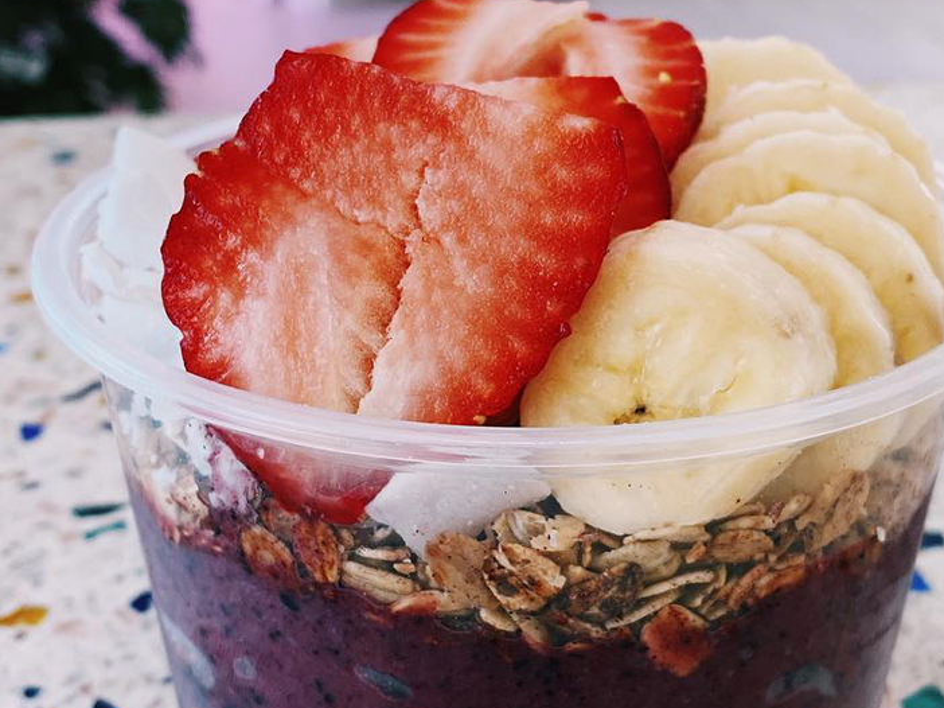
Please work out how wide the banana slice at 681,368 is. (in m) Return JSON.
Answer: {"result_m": 0.036}
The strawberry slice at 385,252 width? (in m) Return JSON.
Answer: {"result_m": 0.046}
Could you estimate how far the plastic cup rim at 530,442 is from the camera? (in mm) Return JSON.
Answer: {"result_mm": 250}
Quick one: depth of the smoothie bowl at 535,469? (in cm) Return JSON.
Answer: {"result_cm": 25.3}
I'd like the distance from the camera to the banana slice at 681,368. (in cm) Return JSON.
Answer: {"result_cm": 25.9}
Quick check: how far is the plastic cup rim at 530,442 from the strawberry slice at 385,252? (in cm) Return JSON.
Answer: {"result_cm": 3.3}
